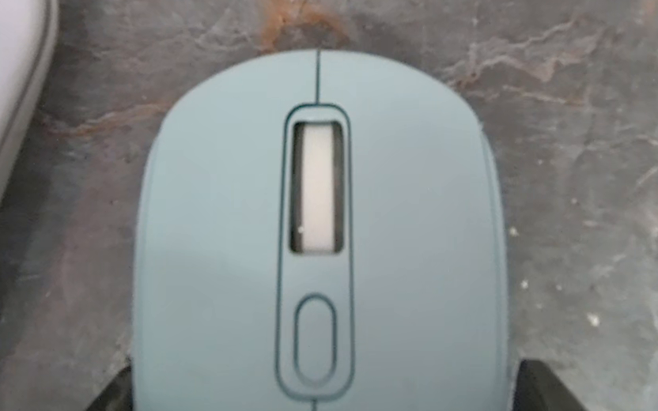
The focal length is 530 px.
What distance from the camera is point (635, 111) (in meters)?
0.102

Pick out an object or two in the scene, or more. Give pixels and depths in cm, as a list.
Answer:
- teal wireless mouse (319, 300): 7.6 cm

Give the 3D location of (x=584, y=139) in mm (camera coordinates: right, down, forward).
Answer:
(49, -13, 103)

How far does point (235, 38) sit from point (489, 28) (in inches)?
1.97

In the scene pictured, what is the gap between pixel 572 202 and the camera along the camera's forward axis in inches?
4.12

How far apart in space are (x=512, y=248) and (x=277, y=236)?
0.170 feet

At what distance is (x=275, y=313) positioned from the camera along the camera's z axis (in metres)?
0.076

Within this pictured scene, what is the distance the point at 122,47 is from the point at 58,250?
40 mm

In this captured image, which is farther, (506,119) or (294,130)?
(506,119)

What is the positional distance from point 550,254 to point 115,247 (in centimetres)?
8.5

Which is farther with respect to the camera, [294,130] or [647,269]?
[647,269]

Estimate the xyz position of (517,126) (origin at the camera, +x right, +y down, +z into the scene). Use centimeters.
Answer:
(3.7, -1.5, 10.3)

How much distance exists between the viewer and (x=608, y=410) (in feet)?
0.362

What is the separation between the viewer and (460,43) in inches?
3.96

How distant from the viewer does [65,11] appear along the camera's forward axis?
0.101 m

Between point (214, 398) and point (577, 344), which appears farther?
point (577, 344)

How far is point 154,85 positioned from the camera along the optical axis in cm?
10.3

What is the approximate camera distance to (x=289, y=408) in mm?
76
